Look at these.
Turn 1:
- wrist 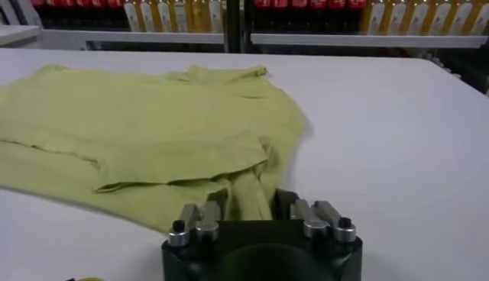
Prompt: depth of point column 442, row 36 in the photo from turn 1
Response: The distance between the lens and point column 442, row 36 in the photo from turn 1 is 94.2cm.

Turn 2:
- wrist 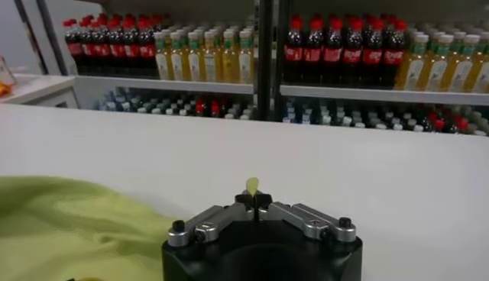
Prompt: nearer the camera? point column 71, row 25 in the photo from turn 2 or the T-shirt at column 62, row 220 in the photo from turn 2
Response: From the camera's viewpoint, the closer of point column 71, row 25 in the photo from turn 2 and the T-shirt at column 62, row 220 in the photo from turn 2 is the T-shirt at column 62, row 220 in the photo from turn 2.

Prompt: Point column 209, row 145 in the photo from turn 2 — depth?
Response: The depth of point column 209, row 145 in the photo from turn 2 is 47.1cm.

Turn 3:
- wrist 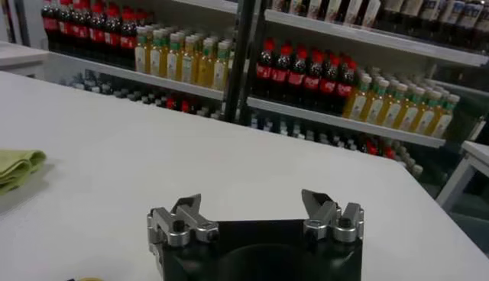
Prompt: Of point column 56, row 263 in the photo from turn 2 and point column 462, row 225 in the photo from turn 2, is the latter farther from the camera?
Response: Yes.

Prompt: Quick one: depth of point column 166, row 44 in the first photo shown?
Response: The range from the camera to point column 166, row 44 in the first photo shown is 123.2cm.

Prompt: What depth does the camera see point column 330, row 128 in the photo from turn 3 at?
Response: The estimated depth of point column 330, row 128 in the photo from turn 3 from the camera is 136.7cm.

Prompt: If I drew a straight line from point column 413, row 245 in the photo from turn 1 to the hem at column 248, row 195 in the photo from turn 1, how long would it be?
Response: The estimated distance from the hem at column 248, row 195 in the photo from turn 1 to point column 413, row 245 in the photo from turn 1 is 14.6cm.

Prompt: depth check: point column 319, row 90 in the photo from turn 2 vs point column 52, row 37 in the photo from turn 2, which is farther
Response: Of point column 319, row 90 in the photo from turn 2 and point column 52, row 37 in the photo from turn 2, the one sitting further away is point column 52, row 37 in the photo from turn 2.

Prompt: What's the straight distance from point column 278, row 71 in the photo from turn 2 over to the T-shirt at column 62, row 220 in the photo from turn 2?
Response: Point column 278, row 71 in the photo from turn 2 and the T-shirt at column 62, row 220 in the photo from turn 2 are 84.9cm apart.

